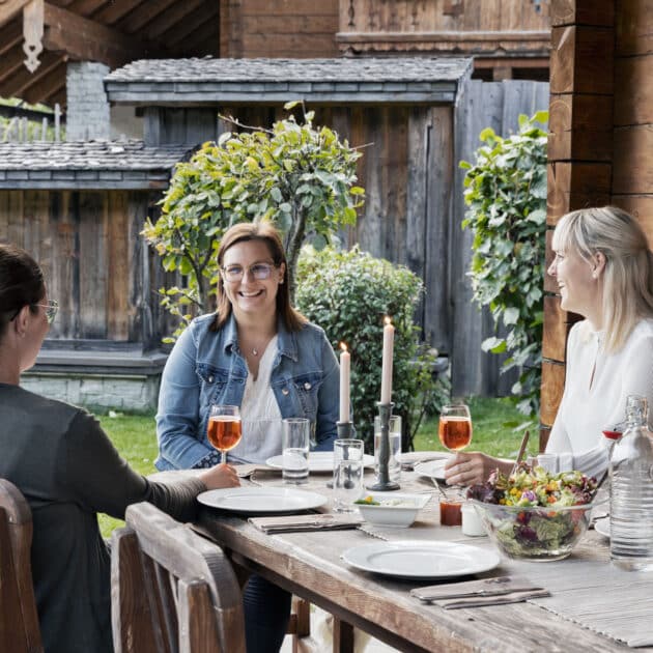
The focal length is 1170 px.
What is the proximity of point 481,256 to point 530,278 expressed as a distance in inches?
15.5

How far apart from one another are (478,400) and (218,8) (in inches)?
263

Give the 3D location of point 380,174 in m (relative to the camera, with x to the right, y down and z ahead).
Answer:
(0.46, -1.29, 9.93)

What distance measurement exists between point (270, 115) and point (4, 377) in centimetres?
771

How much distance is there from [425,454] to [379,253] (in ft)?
21.0

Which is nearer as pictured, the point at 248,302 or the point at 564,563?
the point at 564,563

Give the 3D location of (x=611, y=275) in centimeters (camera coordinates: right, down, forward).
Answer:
(84, -15, 346)

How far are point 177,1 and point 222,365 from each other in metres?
10.6

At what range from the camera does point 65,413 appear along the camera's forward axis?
2.43 meters

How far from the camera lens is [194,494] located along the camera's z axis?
9.52 ft

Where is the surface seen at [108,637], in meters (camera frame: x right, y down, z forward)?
(-0.47, 0.67, 2.50)

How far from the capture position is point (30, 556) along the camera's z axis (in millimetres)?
2412

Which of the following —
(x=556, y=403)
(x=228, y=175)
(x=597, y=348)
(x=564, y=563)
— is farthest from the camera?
(x=228, y=175)

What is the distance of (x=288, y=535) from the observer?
2.60 m

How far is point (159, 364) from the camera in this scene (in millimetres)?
9758

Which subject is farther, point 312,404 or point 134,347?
point 134,347

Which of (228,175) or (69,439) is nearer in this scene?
(69,439)

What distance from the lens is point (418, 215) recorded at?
390 inches

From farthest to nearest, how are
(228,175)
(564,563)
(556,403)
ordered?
(228,175)
(556,403)
(564,563)

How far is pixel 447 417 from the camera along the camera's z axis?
2990mm

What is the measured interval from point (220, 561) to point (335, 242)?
4926 millimetres

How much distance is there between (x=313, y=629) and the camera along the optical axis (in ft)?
14.5

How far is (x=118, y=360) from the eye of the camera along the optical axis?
970 cm
